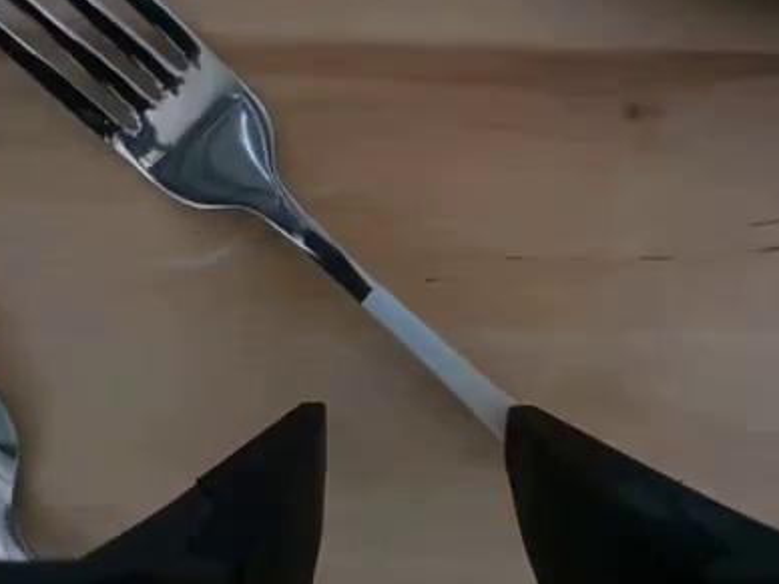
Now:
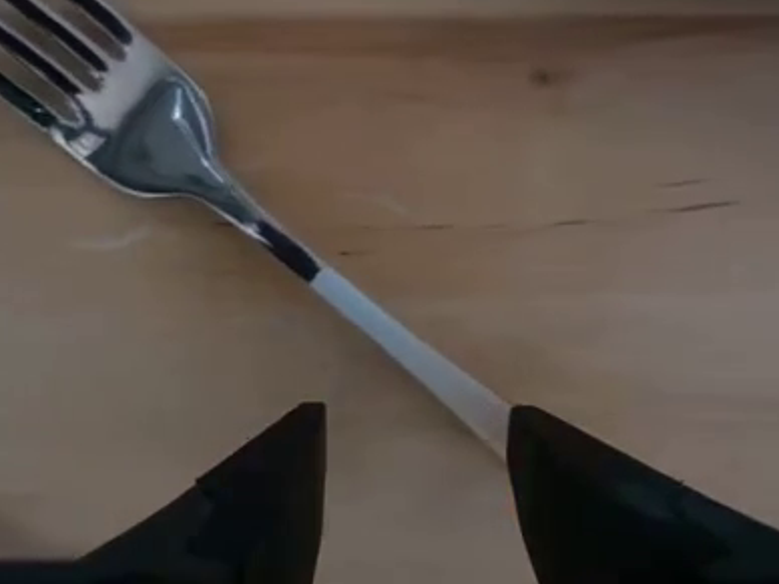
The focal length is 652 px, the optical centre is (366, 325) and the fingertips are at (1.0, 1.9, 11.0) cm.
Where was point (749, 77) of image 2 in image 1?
out of view
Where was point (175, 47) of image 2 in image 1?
[254, 68]
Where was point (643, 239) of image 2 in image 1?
[722, 277]
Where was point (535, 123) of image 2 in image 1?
[621, 158]
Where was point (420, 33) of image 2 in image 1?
[511, 63]
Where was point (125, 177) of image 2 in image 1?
[184, 189]
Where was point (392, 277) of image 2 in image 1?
[458, 304]
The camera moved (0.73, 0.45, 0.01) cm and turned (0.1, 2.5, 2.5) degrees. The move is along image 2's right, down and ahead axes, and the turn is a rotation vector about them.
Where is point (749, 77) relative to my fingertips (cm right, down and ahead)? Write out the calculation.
Same point in image 1: out of view, so can't triangulate
Estimated depth ≈ 11.5 cm
Right of the camera = (x − centre x) × depth ÷ focal length = (749 − 366) × 11.5 ÷ 652 = 6.8 cm
Down from the camera = (y − centre y) × depth ÷ focal length = (77 − 325) × 11.5 ÷ 652 = -4.4 cm
From the fingertips = (right, down, depth) − fingertips = (6.8, -4.4, 11.5) − (1.0, 1.9, 11.0) = (5.8, -6.3, 0.5) cm
Would the fingertips close on that exact spot? no
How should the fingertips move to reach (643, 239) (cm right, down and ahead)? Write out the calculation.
Same point in image 1: (722, 277)
Lens distortion: small
With the camera's turn undone = (722, 277) rotated by (-0.1, -2.5, -2.5) degrees = (684, 265)
Shift in x = 684 − 643 = 41 px
Pixels from centre = 684 − 366 = 318 px
Depth = (focal length × move right − pixels from centre × move ahead) ÷ shift = (652 × 0.73 − 318 × 0.01) ÷ 41 = (475.96 − 3.18) ÷ 41 = 472.78 ÷ 41 = 11.5 cm
Right of the camera = (x − centre x) × depth ÷ focal length = (643 − 366) × 11.5 ÷ 652 = 4.9 cm
Down from the camera = (y − centre y) × depth ÷ focal length = (239 − 325) × 11.5 ÷ 652 = -1.5 cm
From the fingertips = (right, down, depth) − fingertips = (4.9, -1.5, 11.5) − (1.0, 1.9, 11.0) = (3.9, -3.4, 0.5) cm
Would the fingertips close on that exact spot? no
